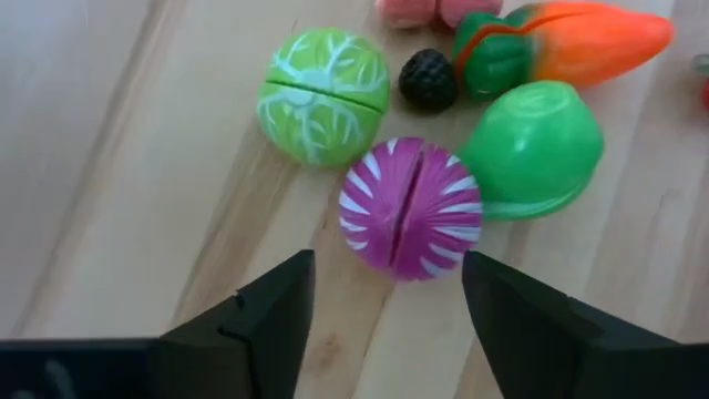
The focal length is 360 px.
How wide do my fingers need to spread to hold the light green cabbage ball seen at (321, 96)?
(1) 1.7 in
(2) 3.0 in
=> (1)
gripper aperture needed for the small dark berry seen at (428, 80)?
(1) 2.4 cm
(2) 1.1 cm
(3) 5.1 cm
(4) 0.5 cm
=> (1)
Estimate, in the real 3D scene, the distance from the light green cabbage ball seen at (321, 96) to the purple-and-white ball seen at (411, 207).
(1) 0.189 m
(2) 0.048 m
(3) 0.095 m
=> (2)
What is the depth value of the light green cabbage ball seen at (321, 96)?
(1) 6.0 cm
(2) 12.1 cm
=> (2)
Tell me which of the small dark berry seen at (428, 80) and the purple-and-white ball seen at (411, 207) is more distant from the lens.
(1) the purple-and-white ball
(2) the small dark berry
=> (2)
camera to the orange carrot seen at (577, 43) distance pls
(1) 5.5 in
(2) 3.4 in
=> (1)
